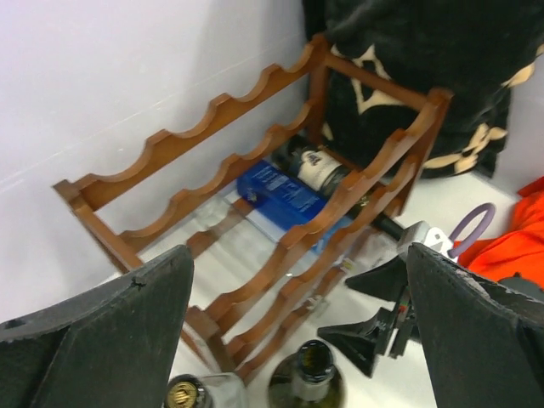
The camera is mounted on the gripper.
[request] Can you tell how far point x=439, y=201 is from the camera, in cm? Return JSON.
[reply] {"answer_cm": 69.4}
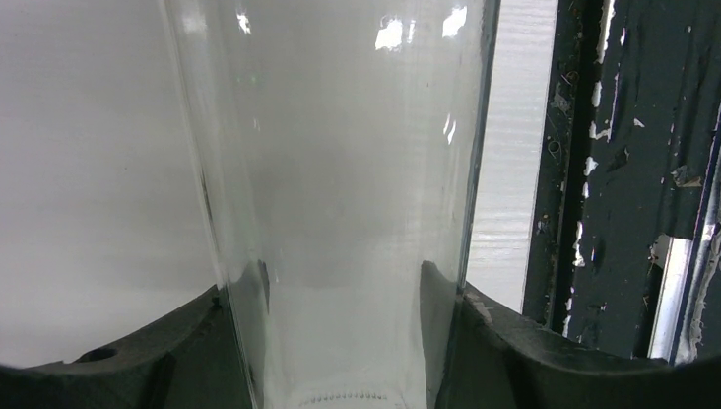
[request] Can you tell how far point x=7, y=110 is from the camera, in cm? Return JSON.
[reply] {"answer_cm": 20.7}
